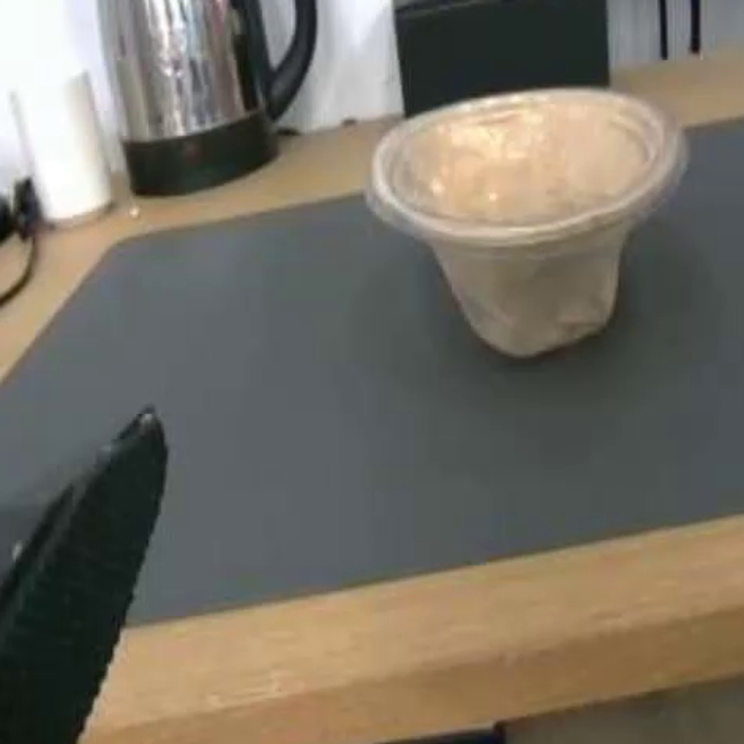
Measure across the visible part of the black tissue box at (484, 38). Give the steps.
True size: about 19.5 cm
Edge pixels: (399, 51), (605, 20)
Apparent size = sqrt((605 - 399)^2 + (51 - 20)^2) = 208 px
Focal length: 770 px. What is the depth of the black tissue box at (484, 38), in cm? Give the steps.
Depth = focal length * true size / apparent size = 770 * 19.5 / 208 = 72.2 cm
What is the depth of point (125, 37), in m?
0.687
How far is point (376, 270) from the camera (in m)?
0.482
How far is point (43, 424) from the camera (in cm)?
39.1
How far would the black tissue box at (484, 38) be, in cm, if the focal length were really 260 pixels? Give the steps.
Depth = focal length * true size / apparent size = 260 * 19.5 / 208 = 24.4 cm
